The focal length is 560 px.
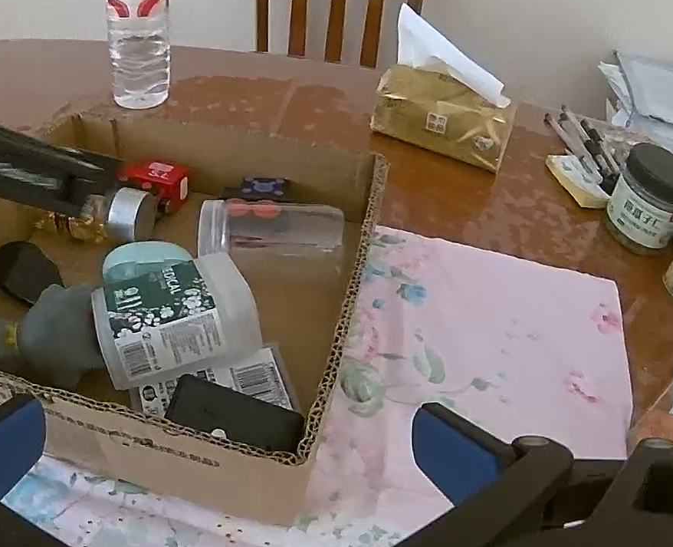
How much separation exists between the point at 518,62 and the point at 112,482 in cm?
128.4

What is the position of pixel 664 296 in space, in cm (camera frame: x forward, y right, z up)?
(43.7, 28.7, -2.0)

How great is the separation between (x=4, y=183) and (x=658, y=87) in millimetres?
1248

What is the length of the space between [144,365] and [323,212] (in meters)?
0.15

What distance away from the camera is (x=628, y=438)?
1.070 feet

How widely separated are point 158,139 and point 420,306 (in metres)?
0.23

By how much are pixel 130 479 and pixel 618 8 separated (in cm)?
135.0

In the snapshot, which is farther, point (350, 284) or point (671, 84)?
point (671, 84)

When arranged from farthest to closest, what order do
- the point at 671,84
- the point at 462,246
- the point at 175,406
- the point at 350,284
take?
the point at 671,84 > the point at 462,246 > the point at 350,284 > the point at 175,406

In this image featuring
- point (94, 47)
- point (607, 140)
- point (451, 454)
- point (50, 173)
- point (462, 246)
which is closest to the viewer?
point (451, 454)

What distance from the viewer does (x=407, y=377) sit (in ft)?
1.15

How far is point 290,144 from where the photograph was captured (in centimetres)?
40.1

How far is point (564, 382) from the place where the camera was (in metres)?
0.36

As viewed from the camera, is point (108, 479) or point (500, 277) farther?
point (500, 277)

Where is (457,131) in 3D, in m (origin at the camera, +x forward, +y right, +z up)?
(0.516, 0.116, 0.130)

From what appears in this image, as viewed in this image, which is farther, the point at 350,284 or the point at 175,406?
the point at 350,284

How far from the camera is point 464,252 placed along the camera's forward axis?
43.9 cm

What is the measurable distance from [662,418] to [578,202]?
25.6 centimetres

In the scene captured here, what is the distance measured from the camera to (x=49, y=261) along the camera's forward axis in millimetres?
339

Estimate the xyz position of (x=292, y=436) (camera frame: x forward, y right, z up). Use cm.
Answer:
(28.0, -2.1, -8.2)

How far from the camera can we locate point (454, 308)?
39.6 centimetres

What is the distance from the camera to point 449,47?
0.47 metres

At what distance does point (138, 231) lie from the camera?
362 mm
